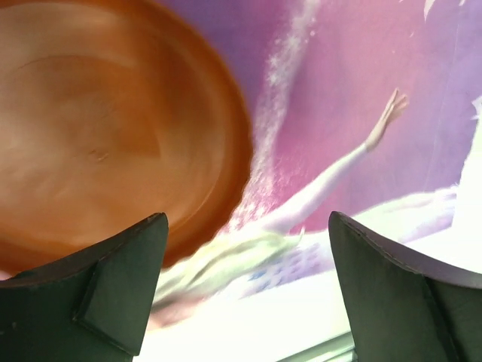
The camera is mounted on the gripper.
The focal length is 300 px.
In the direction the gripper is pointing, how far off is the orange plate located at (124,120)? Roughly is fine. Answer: Roughly 4 centimetres.
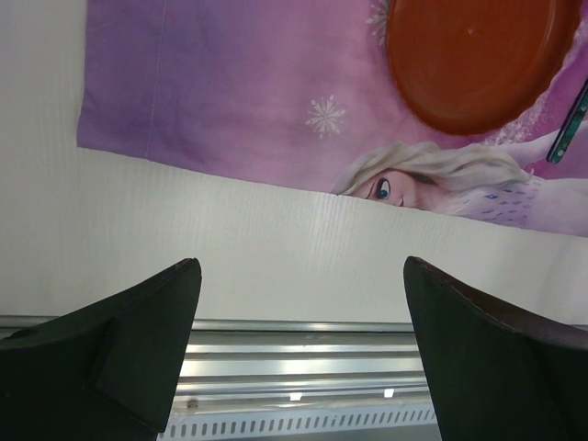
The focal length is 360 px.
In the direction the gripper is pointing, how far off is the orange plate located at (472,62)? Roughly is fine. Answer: Roughly 22 centimetres.
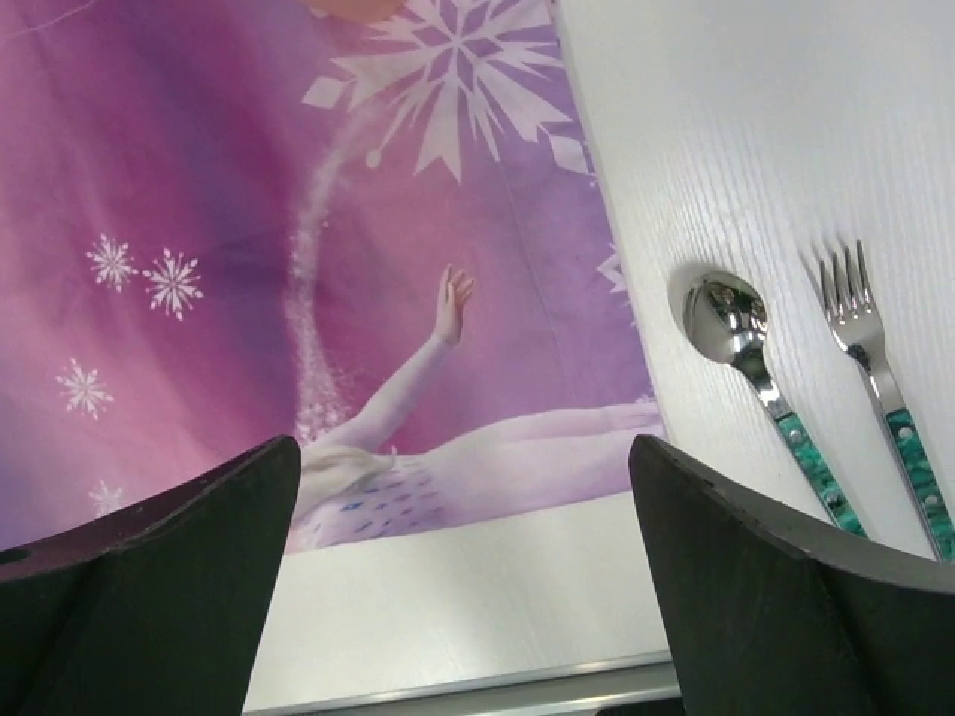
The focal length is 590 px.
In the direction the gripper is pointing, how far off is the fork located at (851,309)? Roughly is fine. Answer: Roughly 14 centimetres.
